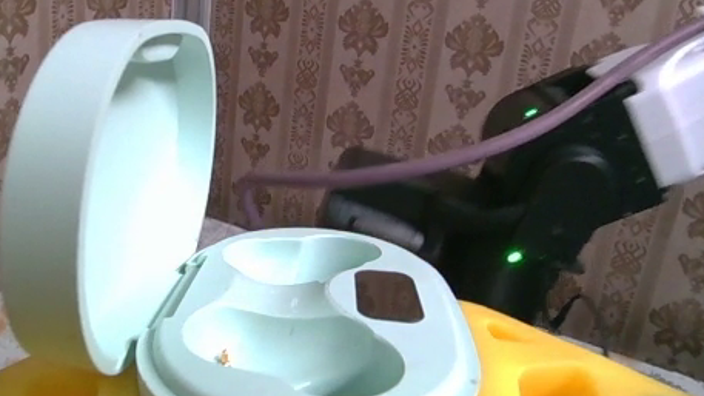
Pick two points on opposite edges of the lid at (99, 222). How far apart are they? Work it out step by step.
Physical span ≈ 3.6 cm
Opposite edges: (76, 365), (133, 20)
Span in pixels = √((133 − 76)² + (365 − 20)²) = 350 px
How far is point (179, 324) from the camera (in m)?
0.067
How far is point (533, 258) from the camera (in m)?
0.280
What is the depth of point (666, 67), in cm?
26.5
